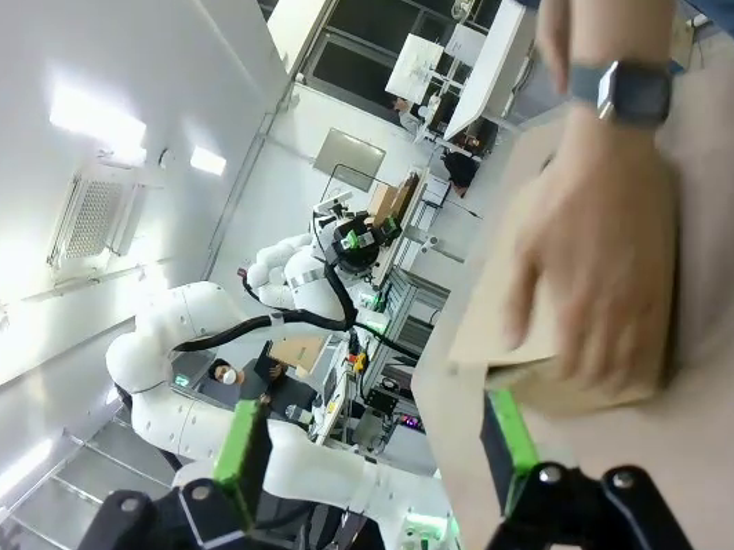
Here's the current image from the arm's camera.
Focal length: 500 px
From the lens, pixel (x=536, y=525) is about 8.5 cm away.
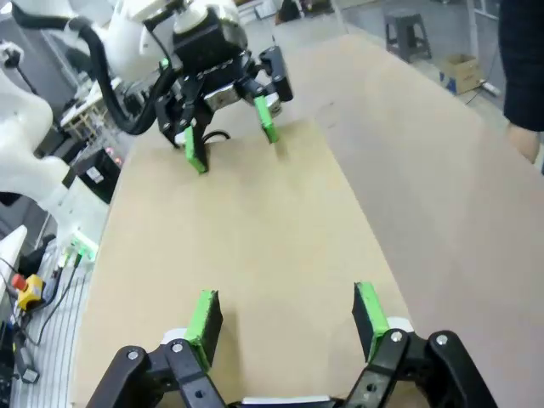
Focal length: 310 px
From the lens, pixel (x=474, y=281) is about 21.0 cm away.
